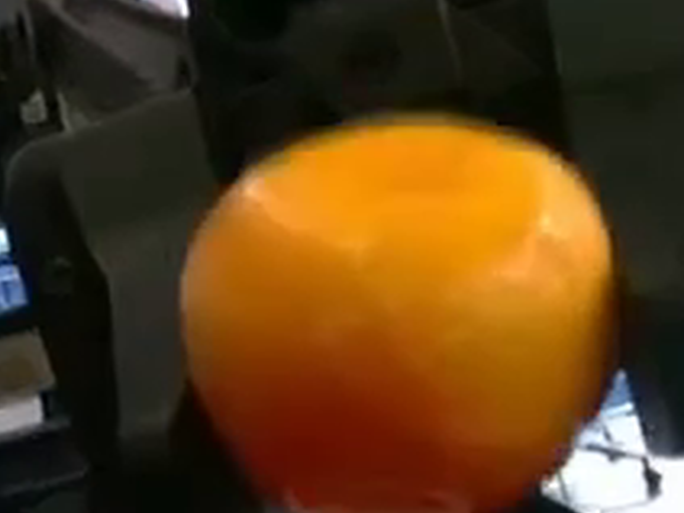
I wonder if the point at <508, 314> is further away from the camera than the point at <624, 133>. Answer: No
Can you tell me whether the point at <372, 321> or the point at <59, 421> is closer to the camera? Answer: point at <372, 321>
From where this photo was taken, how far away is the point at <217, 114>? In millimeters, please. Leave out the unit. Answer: 152
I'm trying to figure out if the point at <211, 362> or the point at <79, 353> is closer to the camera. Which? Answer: point at <211, 362>
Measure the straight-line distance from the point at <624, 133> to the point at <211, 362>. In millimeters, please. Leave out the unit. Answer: 47
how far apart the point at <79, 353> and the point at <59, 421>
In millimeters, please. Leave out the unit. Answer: 31
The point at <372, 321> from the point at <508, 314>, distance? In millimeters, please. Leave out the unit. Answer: 8
